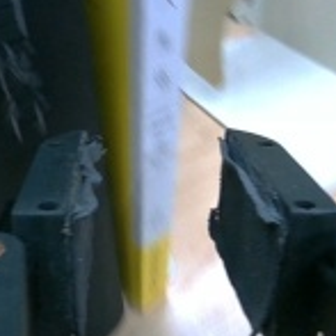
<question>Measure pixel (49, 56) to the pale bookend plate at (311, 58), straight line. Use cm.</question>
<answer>24.5 cm</answer>
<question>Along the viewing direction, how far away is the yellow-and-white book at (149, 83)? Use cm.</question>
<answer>12.4 cm</answer>
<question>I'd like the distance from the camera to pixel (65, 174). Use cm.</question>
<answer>8.8 cm</answer>
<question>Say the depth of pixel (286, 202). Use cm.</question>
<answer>7.8 cm</answer>
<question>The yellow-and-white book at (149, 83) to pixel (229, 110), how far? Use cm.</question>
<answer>16.4 cm</answer>
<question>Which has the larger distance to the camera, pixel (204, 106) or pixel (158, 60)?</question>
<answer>Pixel (204, 106)</answer>
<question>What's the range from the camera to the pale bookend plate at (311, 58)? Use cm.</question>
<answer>31.8 cm</answer>
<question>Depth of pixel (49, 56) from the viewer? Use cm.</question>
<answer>10.4 cm</answer>
